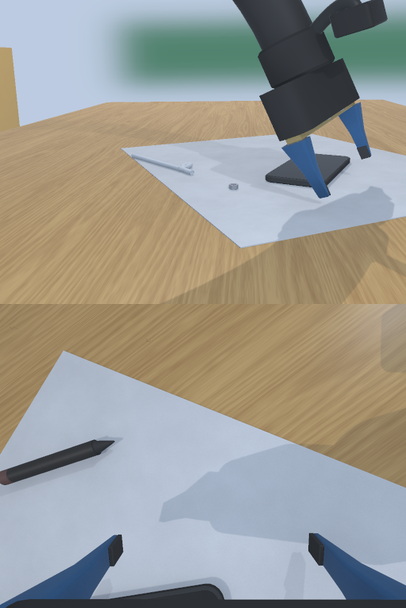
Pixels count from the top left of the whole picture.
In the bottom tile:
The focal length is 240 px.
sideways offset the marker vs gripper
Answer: Estimate: 12.6 cm to the left.
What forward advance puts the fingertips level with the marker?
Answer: 5.0 cm ahead.
